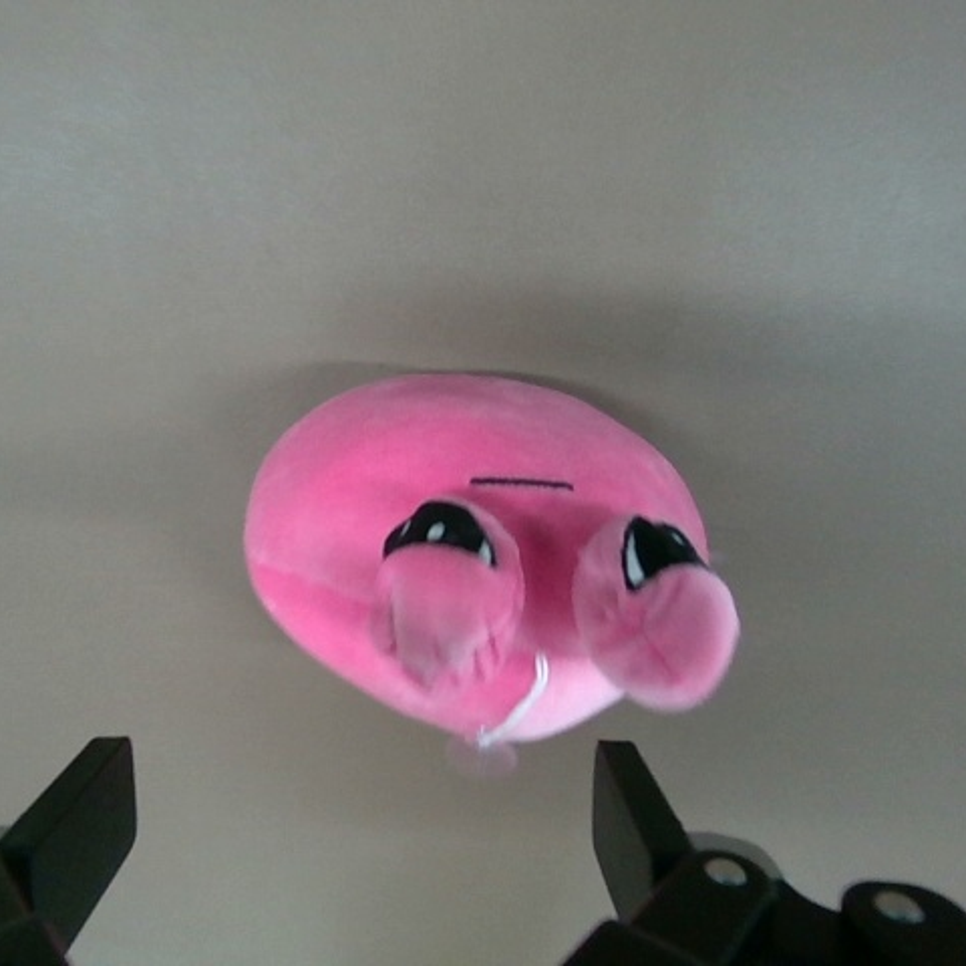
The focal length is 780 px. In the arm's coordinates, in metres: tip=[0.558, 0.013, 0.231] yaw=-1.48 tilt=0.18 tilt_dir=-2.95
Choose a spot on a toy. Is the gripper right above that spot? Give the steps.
Toy: at (467, 542)
Where the gripper would land: (372, 659)
Gap right in the picture ~ 0.027 m
Gap up in the picture ~ 0.033 m
Picture right, in the arm's axes = (cos(yaw), sin(yaw)) = (cos(-1.48), sin(-1.48)) = (0.091, -0.996)
Picture up, in the arm's axes = (-sin(yaw), cos(yaw)) = (0.996, 0.091)
Move = gap right * picture right + gap up * picture up = 0.027 * (0.091, -0.996) + 0.033 * (0.996, 0.091) = (0.035, -0.024) m
New position = tip + move = (0.558, 0.013) + (0.035, -0.024) = (0.593, -0.011) m
Length of the move = sqrt(0.035**2 + (-0.024)**2) = 0.042 m
Lined up (within 0.02 m)? 0.042 >= 0.02, so no
